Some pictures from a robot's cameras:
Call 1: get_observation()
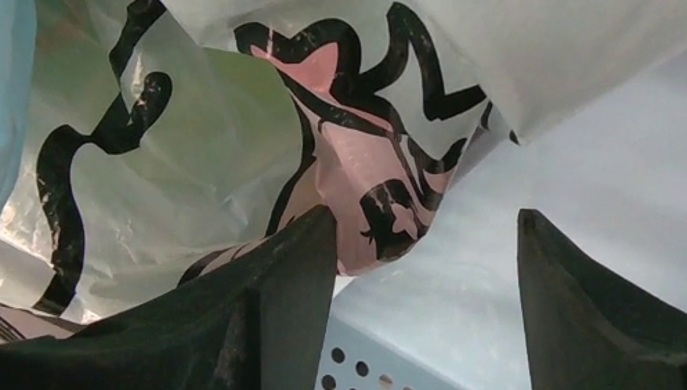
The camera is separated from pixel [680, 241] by 9.6 inches.
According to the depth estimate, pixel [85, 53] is 7.7 inches from the camera.
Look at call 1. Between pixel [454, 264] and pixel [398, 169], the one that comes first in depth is pixel [398, 169].
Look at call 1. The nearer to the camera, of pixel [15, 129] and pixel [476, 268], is pixel [15, 129].
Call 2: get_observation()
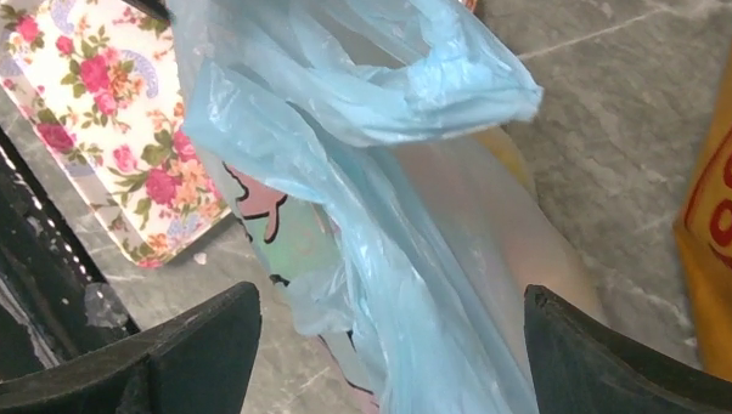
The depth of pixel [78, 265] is 16.0 inches.
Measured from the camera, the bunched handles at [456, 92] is 4.3 inches away.
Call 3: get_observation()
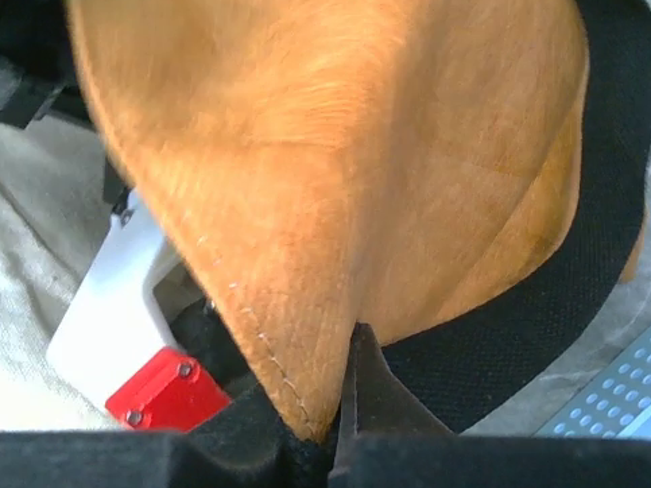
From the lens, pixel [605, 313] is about 15.6 inches away.
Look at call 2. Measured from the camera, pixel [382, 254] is 6.1 inches away.
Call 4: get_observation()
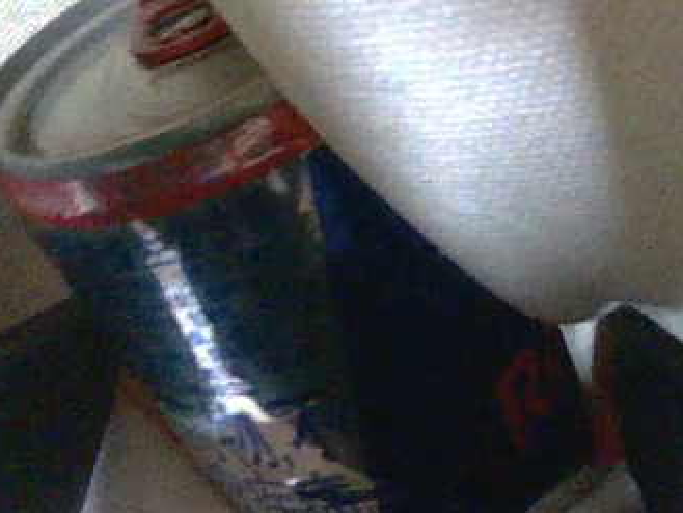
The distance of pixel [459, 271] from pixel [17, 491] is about 2.2 inches.
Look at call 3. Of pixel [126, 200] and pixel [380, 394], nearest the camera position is pixel [380, 394].
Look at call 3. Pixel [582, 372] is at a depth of 15.7 inches.
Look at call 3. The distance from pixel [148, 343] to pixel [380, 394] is 2.8 inches.
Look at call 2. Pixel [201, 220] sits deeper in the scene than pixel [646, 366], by 11.6 inches.
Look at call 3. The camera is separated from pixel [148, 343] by 5.7 inches.
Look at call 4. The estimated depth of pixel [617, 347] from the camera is 4.7 inches.
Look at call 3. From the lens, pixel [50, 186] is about 9.1 inches away.
